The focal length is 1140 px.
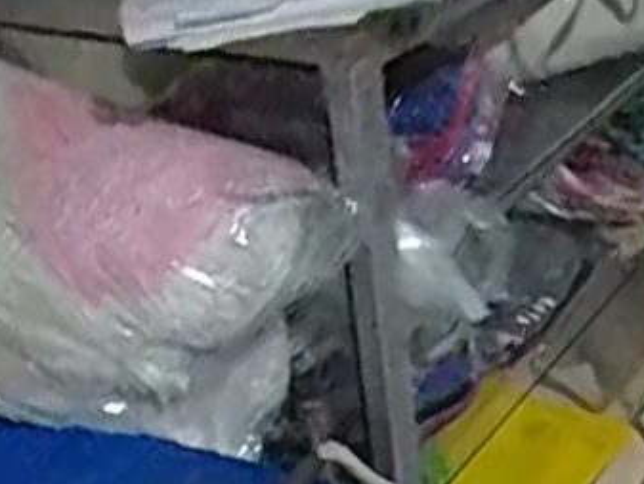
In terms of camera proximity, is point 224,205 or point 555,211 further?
point 555,211

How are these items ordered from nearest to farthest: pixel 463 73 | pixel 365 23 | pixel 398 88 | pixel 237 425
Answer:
pixel 365 23 → pixel 237 425 → pixel 398 88 → pixel 463 73

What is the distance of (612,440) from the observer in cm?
148.5

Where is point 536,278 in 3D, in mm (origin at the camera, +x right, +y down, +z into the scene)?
(267, 45, 1422)

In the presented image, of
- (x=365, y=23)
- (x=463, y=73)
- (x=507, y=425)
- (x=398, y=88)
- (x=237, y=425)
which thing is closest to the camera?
(x=365, y=23)

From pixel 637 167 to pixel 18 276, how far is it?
967 millimetres

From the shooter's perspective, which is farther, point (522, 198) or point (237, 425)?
point (522, 198)

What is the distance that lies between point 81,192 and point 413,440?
1.101ft

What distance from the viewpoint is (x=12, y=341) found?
794 millimetres

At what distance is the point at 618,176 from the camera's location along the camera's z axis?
59.09 inches

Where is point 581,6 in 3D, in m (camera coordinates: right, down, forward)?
(0.299, -0.270, 1.315)

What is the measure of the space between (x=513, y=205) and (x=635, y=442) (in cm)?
44.8

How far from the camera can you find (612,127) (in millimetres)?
1535

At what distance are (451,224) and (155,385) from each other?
0.888ft

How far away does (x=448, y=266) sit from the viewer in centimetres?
88.0

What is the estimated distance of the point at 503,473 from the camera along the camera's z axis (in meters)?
1.496

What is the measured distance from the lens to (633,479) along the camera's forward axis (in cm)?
172.0

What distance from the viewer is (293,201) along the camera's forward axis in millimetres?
775

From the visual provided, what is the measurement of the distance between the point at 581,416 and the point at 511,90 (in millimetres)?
476

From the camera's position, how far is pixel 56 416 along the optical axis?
0.836 meters

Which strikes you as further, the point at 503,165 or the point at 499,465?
the point at 499,465

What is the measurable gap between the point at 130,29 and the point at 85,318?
195 millimetres

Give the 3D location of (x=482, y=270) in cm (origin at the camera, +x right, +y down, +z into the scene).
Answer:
(14.1, 2.5, 100.2)
